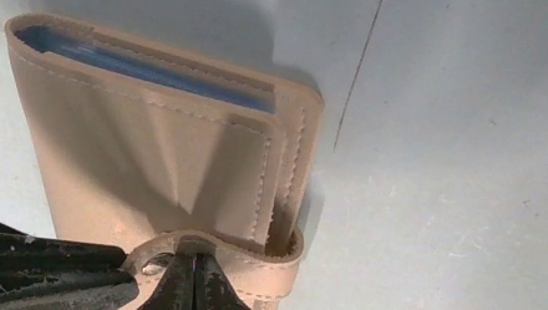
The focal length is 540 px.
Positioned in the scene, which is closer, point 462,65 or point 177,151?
point 462,65

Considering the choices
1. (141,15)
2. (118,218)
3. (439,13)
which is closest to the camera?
(439,13)

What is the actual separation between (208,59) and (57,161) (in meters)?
0.055

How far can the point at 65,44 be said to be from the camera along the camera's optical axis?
127mm

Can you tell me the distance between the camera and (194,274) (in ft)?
0.400

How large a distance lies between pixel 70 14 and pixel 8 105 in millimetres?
50

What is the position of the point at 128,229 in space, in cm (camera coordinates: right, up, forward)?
(-4.2, -2.2, 15.0)

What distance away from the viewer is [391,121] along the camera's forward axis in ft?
0.383

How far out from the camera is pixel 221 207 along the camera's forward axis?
13.3cm

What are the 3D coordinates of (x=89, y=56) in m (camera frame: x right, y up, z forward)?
(-0.044, 0.024, 0.126)

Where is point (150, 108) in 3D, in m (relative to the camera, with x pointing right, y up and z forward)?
(-0.029, 0.011, 0.121)

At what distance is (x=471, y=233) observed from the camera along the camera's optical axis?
127 mm

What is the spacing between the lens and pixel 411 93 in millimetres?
111

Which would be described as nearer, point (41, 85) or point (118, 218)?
point (41, 85)

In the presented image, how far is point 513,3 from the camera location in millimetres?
95

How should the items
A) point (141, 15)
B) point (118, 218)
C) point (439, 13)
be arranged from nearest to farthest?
point (439, 13), point (141, 15), point (118, 218)

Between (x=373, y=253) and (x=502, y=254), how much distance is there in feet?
0.098

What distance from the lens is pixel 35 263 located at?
11.2 centimetres

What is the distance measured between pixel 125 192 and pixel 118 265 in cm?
2.0

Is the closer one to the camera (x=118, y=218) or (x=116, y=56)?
(x=116, y=56)

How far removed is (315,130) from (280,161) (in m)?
0.010

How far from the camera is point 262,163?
0.121m

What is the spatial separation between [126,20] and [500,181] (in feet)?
0.291
